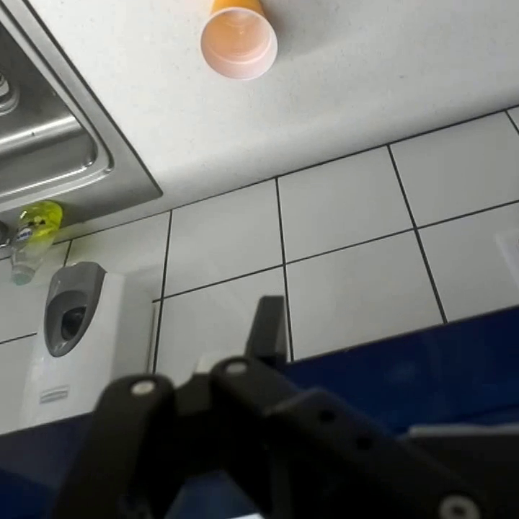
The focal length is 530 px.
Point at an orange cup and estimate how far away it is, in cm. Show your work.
Position in the image: (238, 33)
Opposite edges: (201, 40), (277, 40)
Span in the image = 277 - 201 = 76 px
Real span ~ 8.9 cm
Depth = focal length * real span / span in the image = 530 * 8.9 / 76 = 62.1 cm
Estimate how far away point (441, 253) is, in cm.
73.9
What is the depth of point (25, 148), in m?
0.93
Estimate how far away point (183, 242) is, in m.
0.89
